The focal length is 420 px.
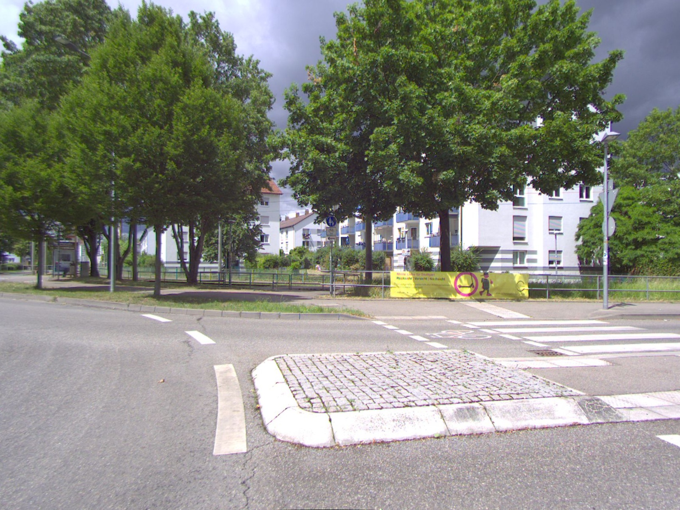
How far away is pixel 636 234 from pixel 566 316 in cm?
2326

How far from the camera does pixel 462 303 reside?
1345 centimetres

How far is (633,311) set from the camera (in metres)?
12.0

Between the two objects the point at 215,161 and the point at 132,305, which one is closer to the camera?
the point at 132,305

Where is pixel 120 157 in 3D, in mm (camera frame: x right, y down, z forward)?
(-6319, -2703, 11923)

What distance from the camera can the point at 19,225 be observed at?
1484 cm

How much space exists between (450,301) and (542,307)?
2.68 m

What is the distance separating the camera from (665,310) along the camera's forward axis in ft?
40.3

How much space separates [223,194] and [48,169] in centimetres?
692

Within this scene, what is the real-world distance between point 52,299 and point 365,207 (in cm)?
1340

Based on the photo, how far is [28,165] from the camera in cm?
1414

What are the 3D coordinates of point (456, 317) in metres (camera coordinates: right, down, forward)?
(3.08, 1.59, 11.16)

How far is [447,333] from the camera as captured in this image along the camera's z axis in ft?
28.9

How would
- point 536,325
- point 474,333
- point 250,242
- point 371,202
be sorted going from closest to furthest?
point 474,333 < point 536,325 < point 371,202 < point 250,242

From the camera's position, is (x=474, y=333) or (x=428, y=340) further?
(x=474, y=333)

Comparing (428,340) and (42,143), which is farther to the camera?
(42,143)

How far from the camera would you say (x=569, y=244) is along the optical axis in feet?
117

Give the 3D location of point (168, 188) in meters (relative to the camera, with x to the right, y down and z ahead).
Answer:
(-5.84, -2.19, 14.11)

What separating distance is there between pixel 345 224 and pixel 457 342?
167ft

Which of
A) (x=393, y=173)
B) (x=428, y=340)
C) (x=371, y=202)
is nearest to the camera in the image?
(x=428, y=340)

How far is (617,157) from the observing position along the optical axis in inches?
1325

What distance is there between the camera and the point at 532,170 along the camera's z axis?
1506 cm

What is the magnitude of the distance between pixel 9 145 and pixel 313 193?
450 inches
